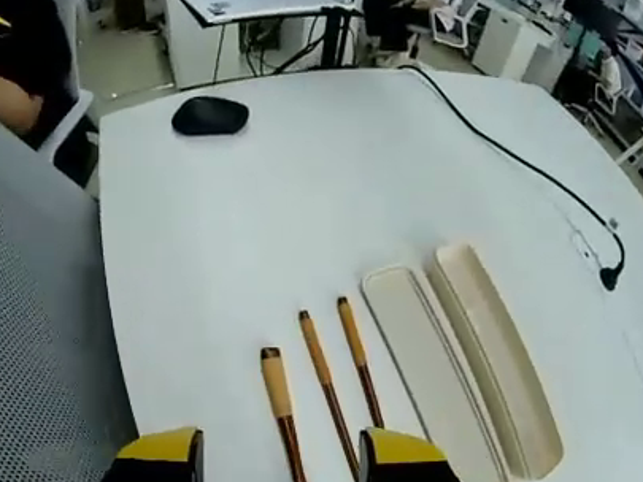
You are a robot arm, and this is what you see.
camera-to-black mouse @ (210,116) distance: 15.3 inches
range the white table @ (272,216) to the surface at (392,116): 11.1 inches
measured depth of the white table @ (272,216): 13.0 inches
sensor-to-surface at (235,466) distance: 7.6 inches
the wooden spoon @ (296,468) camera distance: 7.6 inches
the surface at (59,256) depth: 9.8 inches
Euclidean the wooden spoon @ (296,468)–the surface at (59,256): 11.1 inches
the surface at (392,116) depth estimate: 19.3 inches
